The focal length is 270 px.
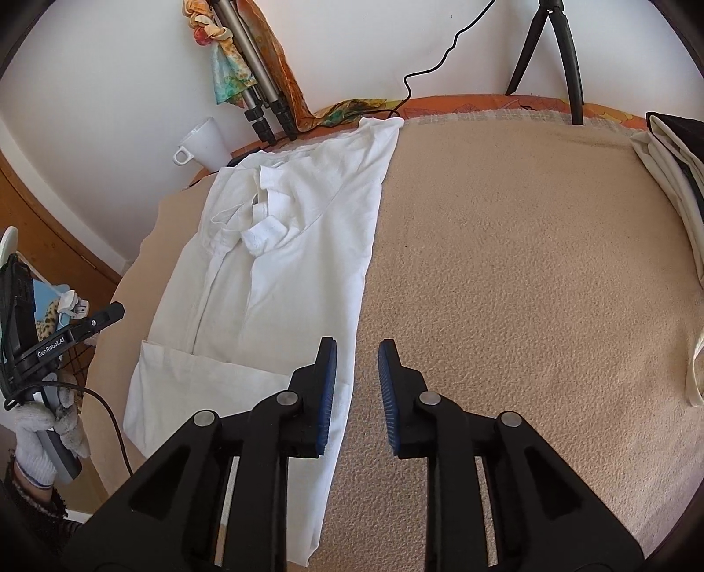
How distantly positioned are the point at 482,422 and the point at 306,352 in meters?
0.118

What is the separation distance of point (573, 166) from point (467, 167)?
0.351 feet

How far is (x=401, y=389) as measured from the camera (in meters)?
0.085

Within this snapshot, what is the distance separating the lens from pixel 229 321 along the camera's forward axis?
206 millimetres

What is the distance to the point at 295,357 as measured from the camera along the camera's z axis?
16.6 cm

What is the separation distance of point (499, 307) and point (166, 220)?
52.7 centimetres

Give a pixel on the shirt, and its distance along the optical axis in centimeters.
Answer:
(299, 264), 20.8 centimeters

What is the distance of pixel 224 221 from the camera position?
0.917 feet

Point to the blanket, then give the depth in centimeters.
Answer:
[506, 264], 15.4 centimeters

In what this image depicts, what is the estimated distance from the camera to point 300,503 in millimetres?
109

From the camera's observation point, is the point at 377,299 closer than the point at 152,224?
Yes

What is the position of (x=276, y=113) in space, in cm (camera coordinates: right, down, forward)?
(-11.5, -24.7, 34.4)

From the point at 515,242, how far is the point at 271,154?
13.04 inches

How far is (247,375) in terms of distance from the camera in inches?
6.71

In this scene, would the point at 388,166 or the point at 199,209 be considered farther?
the point at 199,209

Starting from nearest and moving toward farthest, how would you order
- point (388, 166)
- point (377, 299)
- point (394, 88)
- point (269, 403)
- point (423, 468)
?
1. point (269, 403)
2. point (423, 468)
3. point (377, 299)
4. point (388, 166)
5. point (394, 88)

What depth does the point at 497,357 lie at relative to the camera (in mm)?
129

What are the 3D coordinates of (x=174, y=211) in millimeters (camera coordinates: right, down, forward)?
(-329, -122, 414)

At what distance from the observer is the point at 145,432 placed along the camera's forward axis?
177 mm
